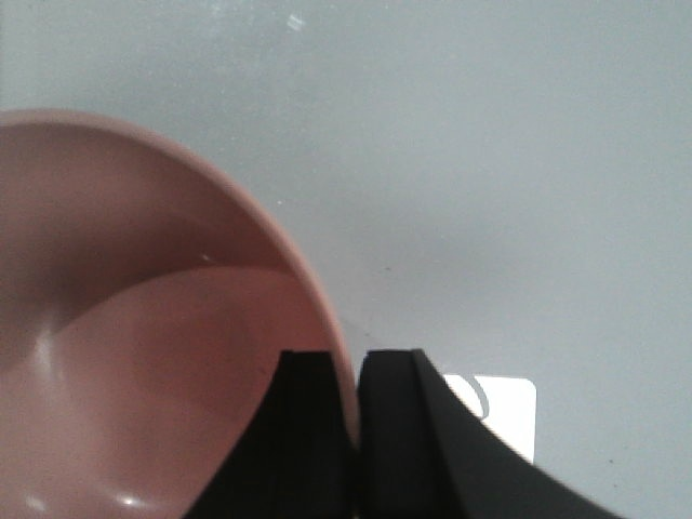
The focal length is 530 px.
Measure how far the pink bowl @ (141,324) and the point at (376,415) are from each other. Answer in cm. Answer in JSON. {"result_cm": 10.6}
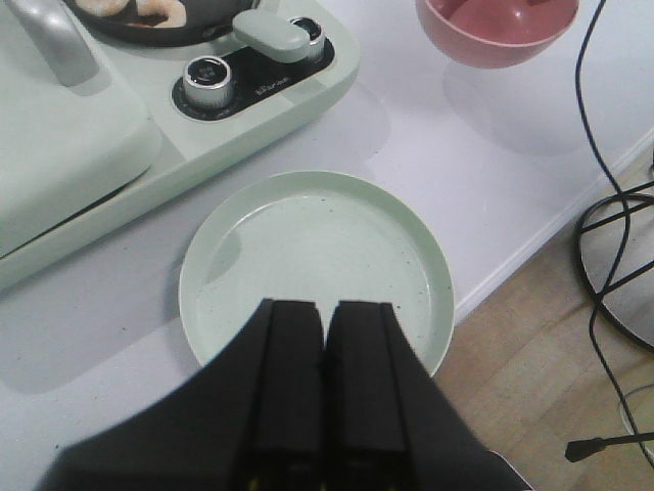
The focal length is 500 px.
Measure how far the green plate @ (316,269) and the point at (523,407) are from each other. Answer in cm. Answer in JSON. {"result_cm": 101.4}
